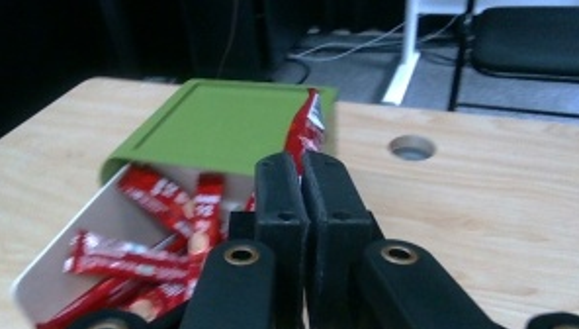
closer to camera: the spot at (298, 30) or the spot at (18, 110)? the spot at (18, 110)
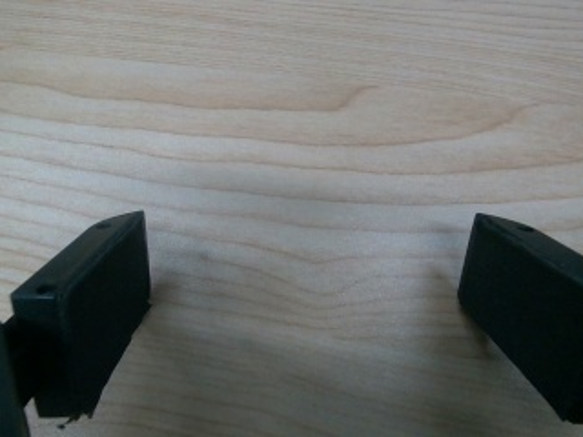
closer to camera: the spot at (241, 376) or the spot at (93, 401)? the spot at (93, 401)
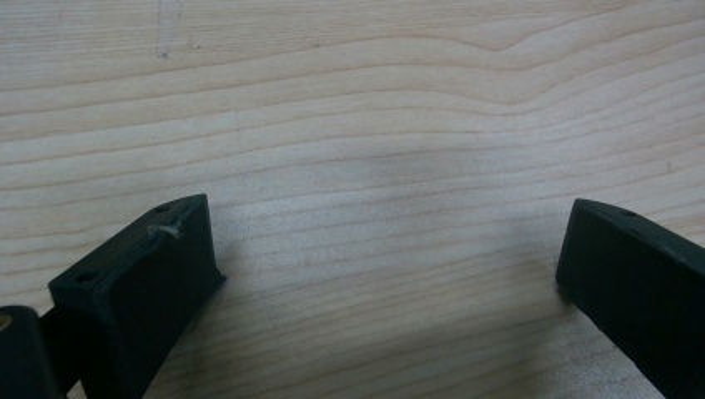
closer to camera: the spot at (665, 271) or the spot at (311, 285)? the spot at (665, 271)
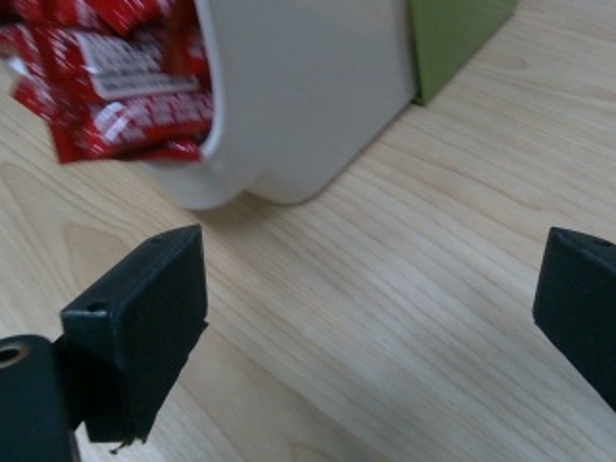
closer to camera: the spot at (74, 384) or the spot at (580, 172)? the spot at (74, 384)
